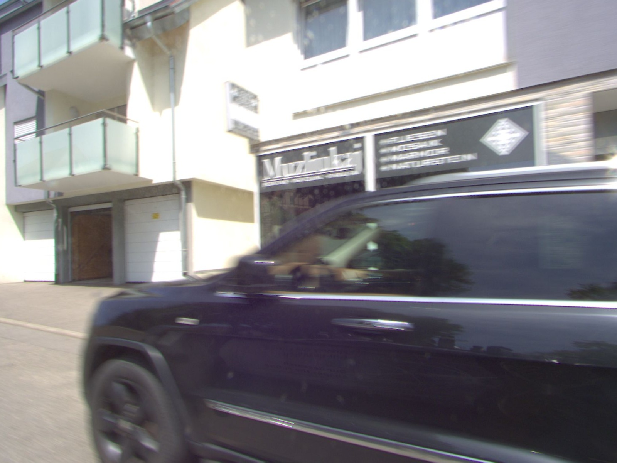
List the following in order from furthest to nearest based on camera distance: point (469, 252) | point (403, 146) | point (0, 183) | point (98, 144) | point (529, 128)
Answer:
point (0, 183) > point (98, 144) > point (403, 146) > point (529, 128) > point (469, 252)

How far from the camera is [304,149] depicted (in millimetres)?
6721

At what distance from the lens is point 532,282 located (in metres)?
2.76

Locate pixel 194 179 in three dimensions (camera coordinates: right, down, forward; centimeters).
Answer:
(-276, -121, 904)

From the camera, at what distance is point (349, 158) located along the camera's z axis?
6.29 metres

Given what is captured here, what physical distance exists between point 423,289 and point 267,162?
4.52 m

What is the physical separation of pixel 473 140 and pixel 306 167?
2630 mm

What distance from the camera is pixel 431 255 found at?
5.19 feet

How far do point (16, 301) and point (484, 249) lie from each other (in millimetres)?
9986

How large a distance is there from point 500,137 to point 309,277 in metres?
4.26

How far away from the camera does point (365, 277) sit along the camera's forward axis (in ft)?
10.8

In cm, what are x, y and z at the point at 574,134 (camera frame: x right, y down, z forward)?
(331, -116, 495)

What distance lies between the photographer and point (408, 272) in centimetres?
318

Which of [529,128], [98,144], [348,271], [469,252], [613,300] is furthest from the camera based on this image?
[98,144]

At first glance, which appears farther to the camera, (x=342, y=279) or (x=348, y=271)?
(x=348, y=271)

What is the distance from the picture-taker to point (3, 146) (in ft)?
39.4

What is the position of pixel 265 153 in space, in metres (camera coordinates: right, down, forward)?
(-0.82, -1.40, 7.10)

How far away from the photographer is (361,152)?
6.22 meters

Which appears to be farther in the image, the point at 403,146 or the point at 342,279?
the point at 403,146

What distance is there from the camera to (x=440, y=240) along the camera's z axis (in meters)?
1.63

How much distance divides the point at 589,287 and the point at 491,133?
10.6 ft

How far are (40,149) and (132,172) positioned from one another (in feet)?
9.28
